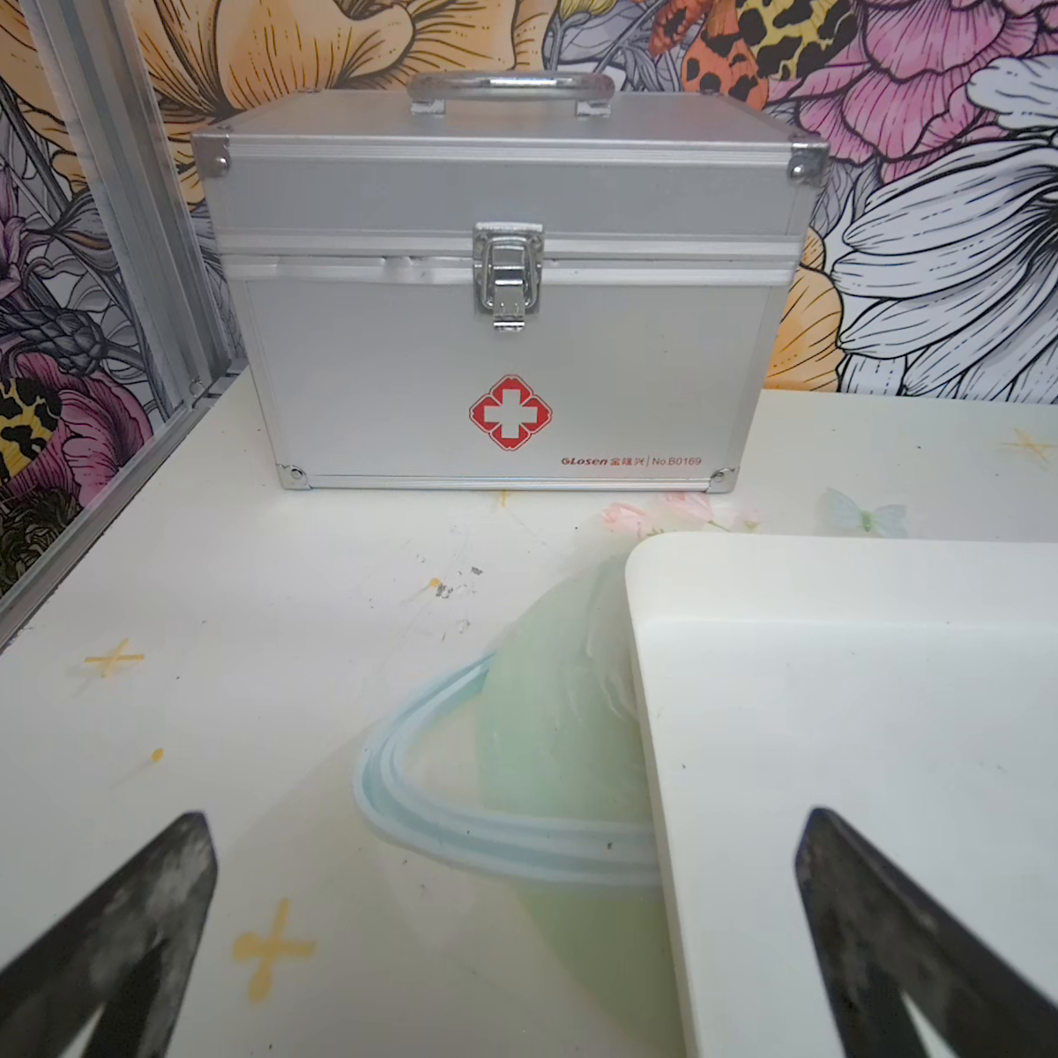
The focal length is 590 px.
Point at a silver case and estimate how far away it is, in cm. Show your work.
Location: (664, 196)
Opposite edges: (231, 288), (786, 292)
Apparent size = sqrt((786 - 231)**2 + (292 - 288)**2) = 555 px
Actual size ~ 24.3 cm
Distance from the camera = focal length * actual size / apparent size = 590 * 24.3 / 555 = 25.8 cm
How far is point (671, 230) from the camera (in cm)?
24.5
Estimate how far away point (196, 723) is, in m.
0.223
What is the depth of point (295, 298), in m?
0.263
